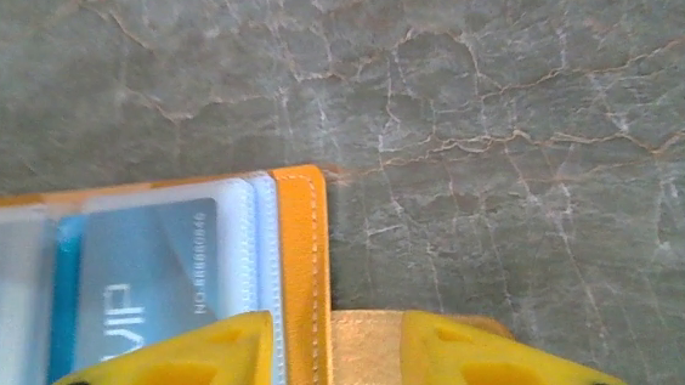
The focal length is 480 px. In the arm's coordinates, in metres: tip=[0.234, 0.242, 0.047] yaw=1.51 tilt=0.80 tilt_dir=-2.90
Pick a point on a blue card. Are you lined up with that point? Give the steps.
Blue card: pixel (139, 293)
Where the gripper would land, going straight down: (375, 325)
Error right in the image ≈ -0.064 m
Error up in the image ≈ 0.008 m
Image right, in the arm's axes = (cos(yaw), sin(yaw)) = (cos(1.51), sin(1.51)) = (0.061, 0.998)
Image up, in the arm's axes = (-sin(yaw), cos(yaw)) = (-0.998, 0.061)
Move = error right × image right + error up × image up = -0.064 × (0.061, 0.998) + 0.008 × (-0.998, 0.061) = (-0.012, -0.063) m
Goal = tip + move = (0.234, 0.242) + (-0.012, -0.063) = (0.222, 0.179) m
Distance to move = √((-0.012)² + (-0.063)²) = 0.064 m
Lined up (within 0.02 m)? 0.064 ≥ 0.02, so no
